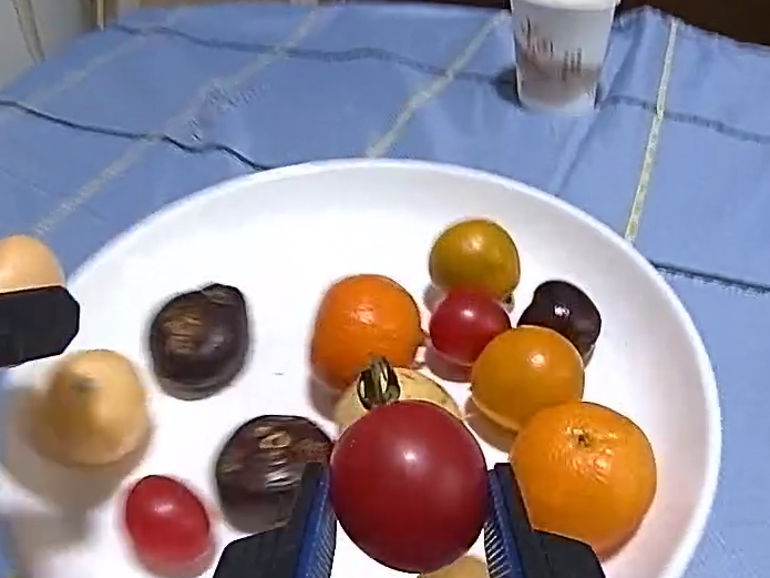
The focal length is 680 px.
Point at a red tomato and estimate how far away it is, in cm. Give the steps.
Location: (408, 474)
Edge pixels: (408, 401), (408, 570)
Apparent size = 570 - 401 = 169 px
Real size: about 2.9 cm
Distance = focal length * real size / apparent size = 680 * 2.9 / 169 = 11.7 cm
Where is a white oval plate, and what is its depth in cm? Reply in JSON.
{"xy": [273, 233], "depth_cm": 31.2}
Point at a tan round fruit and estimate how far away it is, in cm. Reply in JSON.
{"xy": [88, 418], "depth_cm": 21.2}
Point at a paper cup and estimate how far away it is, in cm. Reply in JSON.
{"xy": [562, 13], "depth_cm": 37.6}
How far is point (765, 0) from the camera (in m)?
1.007
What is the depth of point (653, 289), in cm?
25.4
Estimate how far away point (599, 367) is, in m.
0.253
